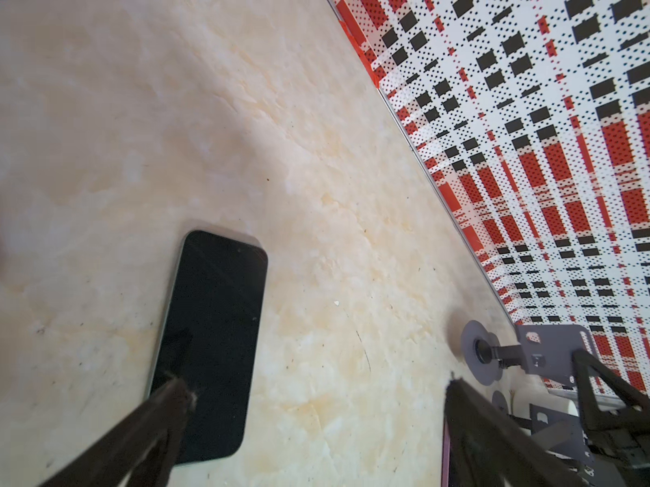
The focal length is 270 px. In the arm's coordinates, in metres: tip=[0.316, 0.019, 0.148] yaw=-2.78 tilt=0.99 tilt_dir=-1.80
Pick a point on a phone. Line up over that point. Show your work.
Phone: pixel (213, 310)
Spot straight below the gripper: (187, 367)
Gap right in the image ≈ 0.013 m
Gap up in the image ≈ 0.036 m
Image right, in the arm's axes = (cos(yaw), sin(yaw)) = (cos(-2.78), sin(-2.78)) = (-0.935, -0.354)
Image up, in the arm's axes = (-sin(yaw), cos(yaw)) = (0.354, -0.935)
Move = gap right × image right + gap up × image up = 0.013 × (-0.935, -0.354) + 0.036 × (0.354, -0.935) = (0.001, -0.038) m
Goal = tip + move = (0.316, 0.019) + (0.001, -0.038) = (0.317, -0.019) m
Distance to move = √(0.001² + (-0.038)²) = 0.038 m
Lined up to begin with (within 0.02 m)? 0.038 ≥ 0.02, so no
